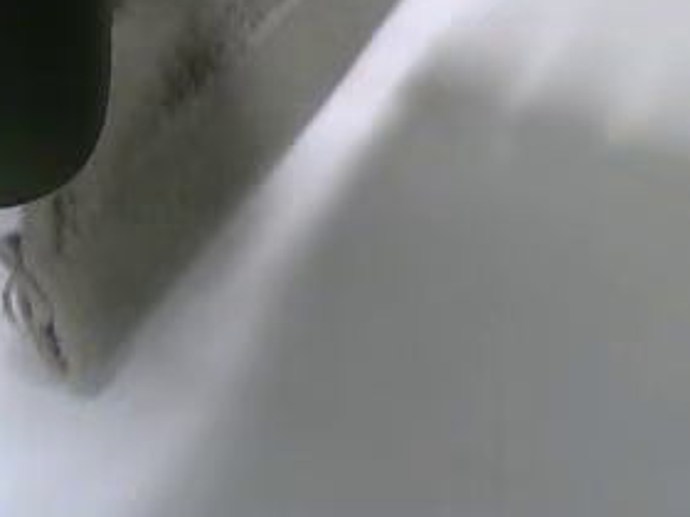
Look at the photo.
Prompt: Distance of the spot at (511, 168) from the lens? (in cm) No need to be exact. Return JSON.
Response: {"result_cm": 18}

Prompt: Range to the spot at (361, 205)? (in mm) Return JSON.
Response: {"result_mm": 163}

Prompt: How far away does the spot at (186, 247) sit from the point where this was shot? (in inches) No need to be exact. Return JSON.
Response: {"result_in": 6}

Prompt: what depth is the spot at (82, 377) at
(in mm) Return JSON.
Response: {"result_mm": 128}

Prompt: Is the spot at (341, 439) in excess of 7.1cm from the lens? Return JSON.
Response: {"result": true}

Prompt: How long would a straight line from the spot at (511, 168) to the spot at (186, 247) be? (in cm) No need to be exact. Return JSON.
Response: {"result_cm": 6}

